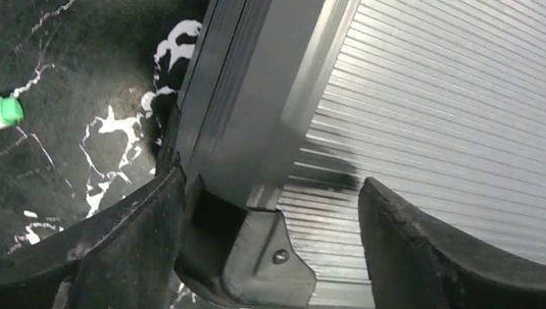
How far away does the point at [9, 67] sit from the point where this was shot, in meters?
0.189m

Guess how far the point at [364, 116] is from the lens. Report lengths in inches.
5.5in

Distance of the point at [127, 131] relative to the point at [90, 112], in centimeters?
1.9cm

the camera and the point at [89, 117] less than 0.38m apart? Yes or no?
yes

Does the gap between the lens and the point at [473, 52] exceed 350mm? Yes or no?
no

